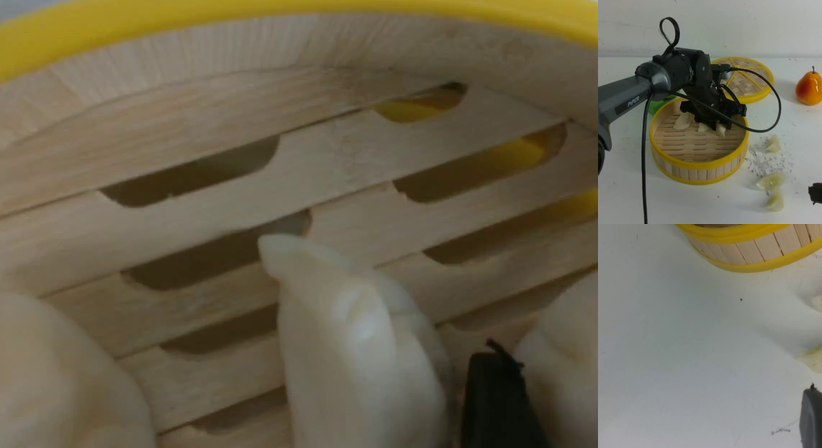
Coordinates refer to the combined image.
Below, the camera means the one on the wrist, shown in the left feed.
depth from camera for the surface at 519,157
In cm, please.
12.6 cm
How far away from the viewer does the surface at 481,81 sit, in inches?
4.7 in
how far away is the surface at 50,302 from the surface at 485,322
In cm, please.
7.5 cm
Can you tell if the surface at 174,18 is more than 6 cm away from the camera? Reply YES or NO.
YES
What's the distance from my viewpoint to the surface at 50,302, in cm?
10.7 cm
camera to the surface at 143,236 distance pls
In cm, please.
11.1 cm
